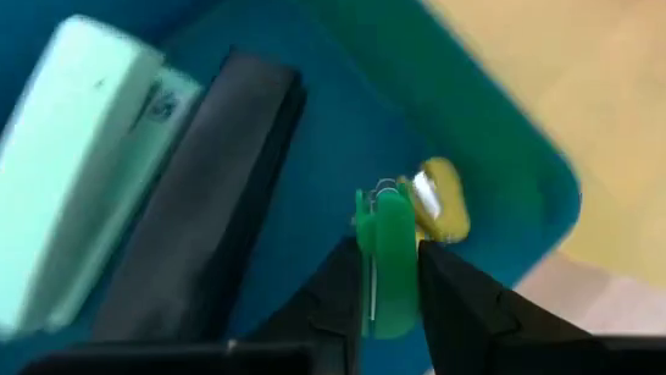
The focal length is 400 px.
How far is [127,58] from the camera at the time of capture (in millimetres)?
142

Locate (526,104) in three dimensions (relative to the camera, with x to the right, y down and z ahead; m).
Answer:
(0.107, -0.046, 0.213)

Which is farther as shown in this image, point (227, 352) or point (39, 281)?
point (39, 281)

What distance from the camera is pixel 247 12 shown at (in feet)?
0.683

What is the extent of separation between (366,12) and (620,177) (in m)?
0.166

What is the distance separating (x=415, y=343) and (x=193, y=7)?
184mm

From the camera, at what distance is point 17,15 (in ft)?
0.472

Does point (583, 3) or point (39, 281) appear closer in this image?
point (39, 281)

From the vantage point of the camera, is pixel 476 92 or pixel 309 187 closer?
pixel 476 92

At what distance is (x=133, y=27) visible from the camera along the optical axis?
180 mm

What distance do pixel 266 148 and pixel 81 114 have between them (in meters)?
0.064

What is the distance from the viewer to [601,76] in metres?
0.219

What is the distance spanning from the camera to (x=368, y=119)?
20.5cm

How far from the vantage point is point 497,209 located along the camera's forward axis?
0.590ft

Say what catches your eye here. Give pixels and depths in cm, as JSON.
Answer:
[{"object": "pale mint stapler", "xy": [61, 191], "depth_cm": 14.1}, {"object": "blue bin", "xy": [321, 32], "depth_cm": 20.9}, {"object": "black stapler", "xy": [200, 203], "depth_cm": 14.1}, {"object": "green staple remover", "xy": [384, 252], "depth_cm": 9.6}]

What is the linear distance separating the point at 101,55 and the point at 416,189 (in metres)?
0.137

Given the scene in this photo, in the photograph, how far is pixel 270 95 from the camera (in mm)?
161

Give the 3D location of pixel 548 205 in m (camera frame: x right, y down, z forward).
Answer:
(0.082, 0.007, 0.147)
